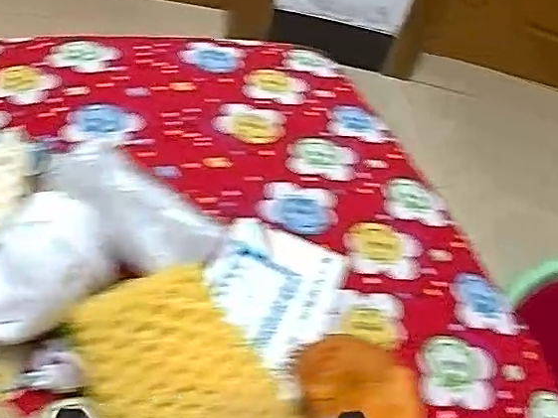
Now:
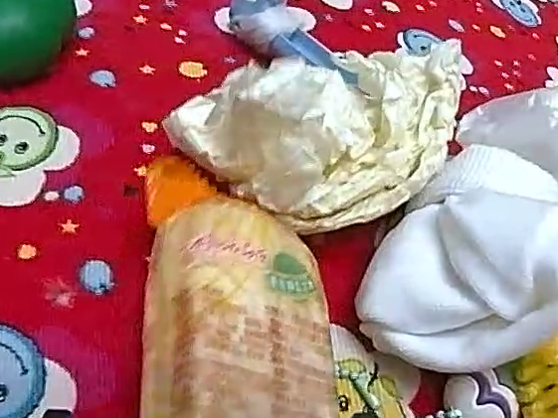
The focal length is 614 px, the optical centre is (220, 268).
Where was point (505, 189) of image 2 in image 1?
[35, 218]
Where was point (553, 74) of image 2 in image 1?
[232, 110]
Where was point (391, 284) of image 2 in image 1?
out of view
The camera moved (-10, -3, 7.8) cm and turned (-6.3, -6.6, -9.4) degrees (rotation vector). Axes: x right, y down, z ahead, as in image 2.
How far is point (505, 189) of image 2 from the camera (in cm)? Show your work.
Same point in image 1: (35, 218)
Lens distortion: too large to triangulate
Depth ≈ 12.9 cm
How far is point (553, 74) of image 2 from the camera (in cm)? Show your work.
Same point in image 1: (232, 110)
Lens distortion: too large to triangulate
Depth ≈ 26.0 cm
